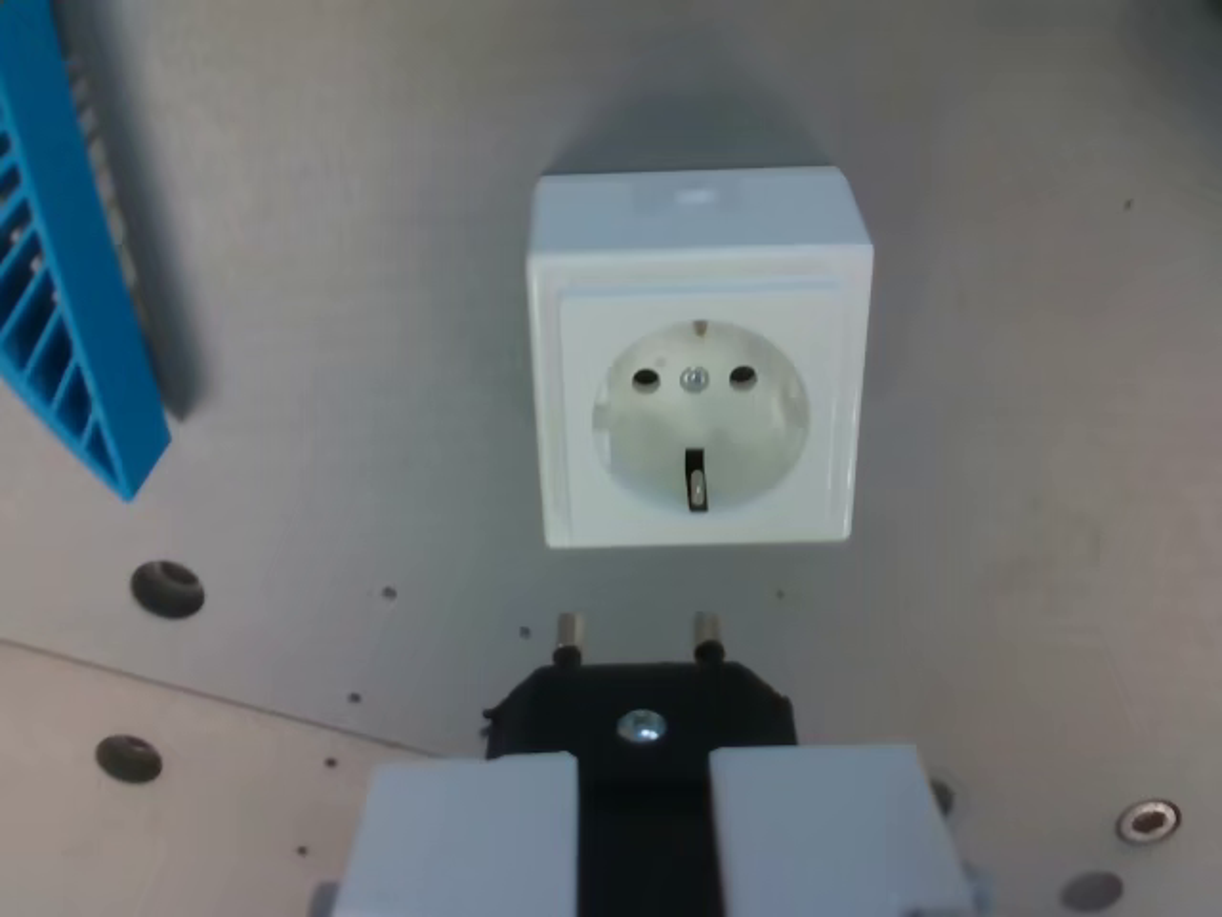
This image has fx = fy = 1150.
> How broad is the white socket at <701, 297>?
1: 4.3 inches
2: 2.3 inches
2
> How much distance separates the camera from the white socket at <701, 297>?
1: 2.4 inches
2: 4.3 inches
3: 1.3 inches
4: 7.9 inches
4
